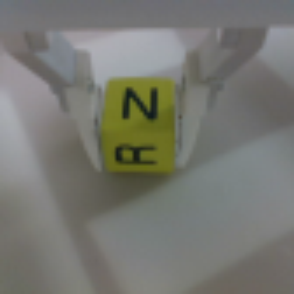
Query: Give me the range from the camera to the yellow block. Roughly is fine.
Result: 6 in
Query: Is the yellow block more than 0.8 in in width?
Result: yep
